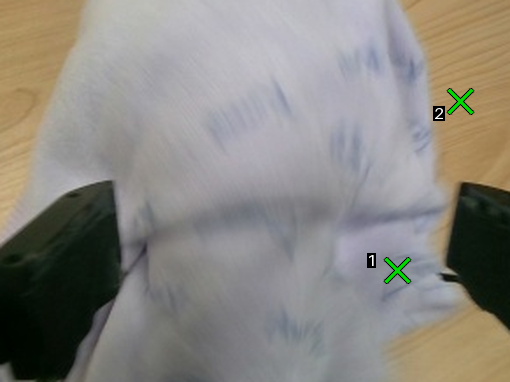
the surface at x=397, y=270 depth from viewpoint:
0.19 m
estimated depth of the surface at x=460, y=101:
0.22 m
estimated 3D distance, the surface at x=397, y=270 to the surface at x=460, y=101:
0.11 m
